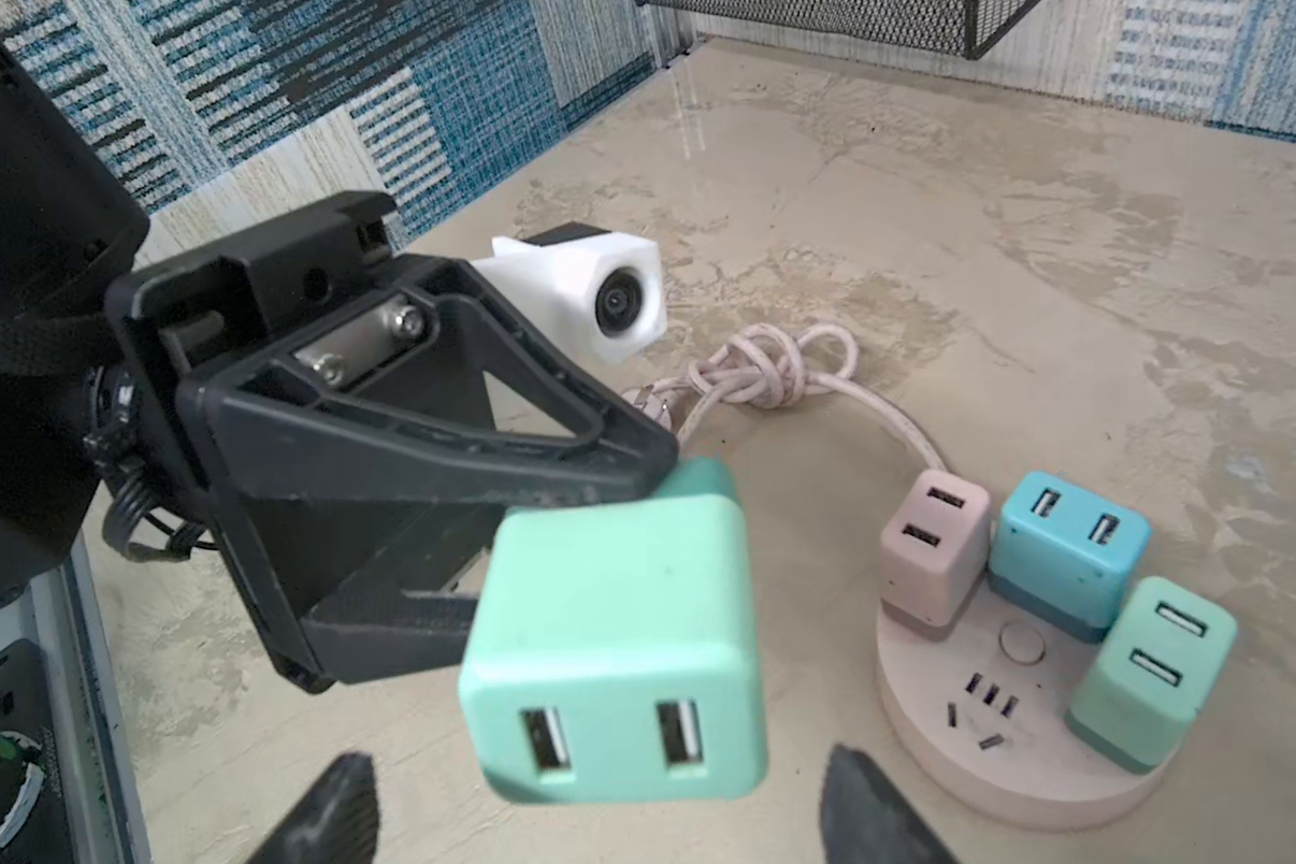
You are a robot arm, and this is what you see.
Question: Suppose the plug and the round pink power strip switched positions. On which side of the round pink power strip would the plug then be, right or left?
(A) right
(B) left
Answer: A

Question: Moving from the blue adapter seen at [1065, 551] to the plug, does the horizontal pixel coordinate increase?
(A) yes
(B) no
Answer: B

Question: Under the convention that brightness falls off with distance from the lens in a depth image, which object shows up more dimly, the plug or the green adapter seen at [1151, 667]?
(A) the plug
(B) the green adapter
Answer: B

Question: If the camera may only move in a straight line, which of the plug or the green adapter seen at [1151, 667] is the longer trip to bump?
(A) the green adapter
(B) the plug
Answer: A

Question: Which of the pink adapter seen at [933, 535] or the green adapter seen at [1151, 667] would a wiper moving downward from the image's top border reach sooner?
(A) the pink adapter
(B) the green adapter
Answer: A

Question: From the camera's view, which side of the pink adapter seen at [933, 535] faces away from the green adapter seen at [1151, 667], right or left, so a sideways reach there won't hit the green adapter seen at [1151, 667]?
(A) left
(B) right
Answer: A

